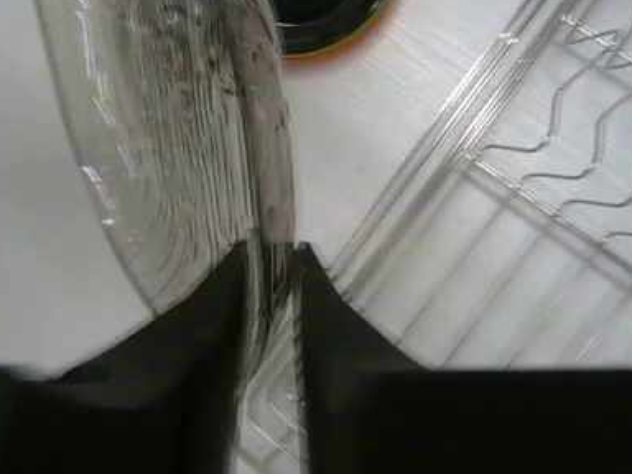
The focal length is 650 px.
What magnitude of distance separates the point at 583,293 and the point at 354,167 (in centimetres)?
17.0

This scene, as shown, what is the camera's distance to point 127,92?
205mm

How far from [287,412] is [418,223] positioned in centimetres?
15.7

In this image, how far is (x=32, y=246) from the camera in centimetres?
48.9

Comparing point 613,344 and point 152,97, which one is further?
point 613,344

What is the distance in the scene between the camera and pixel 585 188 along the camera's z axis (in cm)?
42.1

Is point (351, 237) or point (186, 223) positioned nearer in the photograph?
point (186, 223)

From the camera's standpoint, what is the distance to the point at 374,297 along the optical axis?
44.3 centimetres

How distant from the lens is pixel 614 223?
417 mm

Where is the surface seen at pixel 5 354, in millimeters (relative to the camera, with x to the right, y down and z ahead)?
(-236, 89, 490)

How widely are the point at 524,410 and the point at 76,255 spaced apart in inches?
19.19

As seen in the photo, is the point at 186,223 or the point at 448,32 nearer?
the point at 186,223

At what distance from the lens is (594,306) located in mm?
418

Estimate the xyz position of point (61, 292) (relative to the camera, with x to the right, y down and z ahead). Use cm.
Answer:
(-19.1, 4.1, 48.4)

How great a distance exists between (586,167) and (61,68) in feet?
1.094

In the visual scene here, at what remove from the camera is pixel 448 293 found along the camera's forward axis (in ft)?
1.425

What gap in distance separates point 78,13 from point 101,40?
0.041ft

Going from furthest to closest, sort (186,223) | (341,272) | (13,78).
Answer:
1. (13,78)
2. (186,223)
3. (341,272)

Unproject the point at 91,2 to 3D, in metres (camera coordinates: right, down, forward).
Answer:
(-0.073, -0.077, 0.203)

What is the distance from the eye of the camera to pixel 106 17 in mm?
201

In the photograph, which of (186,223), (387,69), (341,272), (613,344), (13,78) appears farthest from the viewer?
(13,78)

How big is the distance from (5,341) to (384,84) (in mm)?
343

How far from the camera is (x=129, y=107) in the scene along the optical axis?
0.206m
